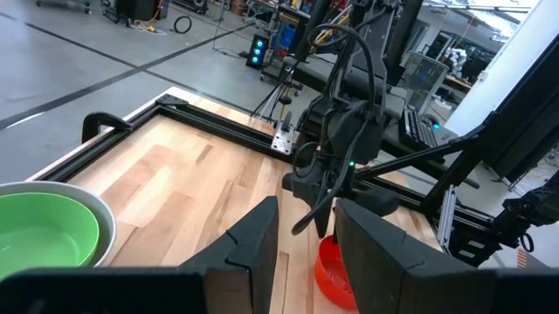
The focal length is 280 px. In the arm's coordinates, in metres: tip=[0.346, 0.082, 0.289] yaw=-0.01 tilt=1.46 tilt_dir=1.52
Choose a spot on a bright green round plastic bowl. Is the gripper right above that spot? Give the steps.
Bright green round plastic bowl: pixel (49, 226)
Spot straight below the gripper: below the image
Gap right in the image ≈ -0.216 m
Gap up in the image ≈ 0.166 m
Image right, in the arm's axes = (cos(yaw), sin(yaw)) = (cos(-0.01), sin(-0.01)) = (1.000, -0.010)
Image up, in the arm's axes = (-sin(yaw), cos(yaw)) = (0.010, 1.000)
Move = gap right × image right + gap up × image up = -0.216 × (1.000, -0.010) + 0.166 × (0.010, 1.000) = (-0.214, 0.168) m
Goal = tip + move = (0.346, 0.082) + (-0.214, 0.168) = (0.132, 0.250) m
Length of the move = √((-0.214)² + 0.168²) = 0.272 m
Lined up (within 0.02 m)? 0.272 ≥ 0.02, so no
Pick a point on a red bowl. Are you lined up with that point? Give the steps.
Red bowl: pixel (330, 276)
Spot straight below the gripper: below the image
Gap right in the image ≈ 0.164 m
Gap up in the image ≈ 0.231 m
Image right, in the arm's axes = (cos(yaw), sin(yaw)) = (cos(-0.01), sin(-0.01)) = (1.000, -0.010)
Image up, in the arm's axes = (-sin(yaw), cos(yaw)) = (0.010, 1.000)
Move = gap right × image right + gap up × image up = 0.164 × (1.000, -0.010) + 0.231 × (0.010, 1.000) = (0.166, 0.229) m
Goal = tip + move = (0.346, 0.082) + (0.166, 0.229) = (0.512, 0.311) m
Length of the move = √(0.166² + 0.229²) = 0.283 m
Lined up (within 0.02 m)? 0.283 ≥ 0.02, so no
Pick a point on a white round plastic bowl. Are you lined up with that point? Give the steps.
White round plastic bowl: pixel (55, 187)
Spot straight below the gripper: below the image
Gap right in the image ≈ -0.220 m
Gap up in the image ≈ 0.183 m
Image right, in the arm's axes = (cos(yaw), sin(yaw)) = (cos(-0.01), sin(-0.01)) = (1.000, -0.010)
Image up, in the arm's axes = (-sin(yaw), cos(yaw)) = (0.010, 1.000)
Move = gap right × image right + gap up × image up = -0.220 × (1.000, -0.010) + 0.183 × (0.010, 1.000) = (-0.218, 0.185) m
Goal = tip + move = (0.346, 0.082) + (-0.218, 0.185) = (0.128, 0.267) m
Length of the move = √((-0.218)² + 0.185²) = 0.286 m
Lined up (within 0.02 m)? 0.286 ≥ 0.02, so no
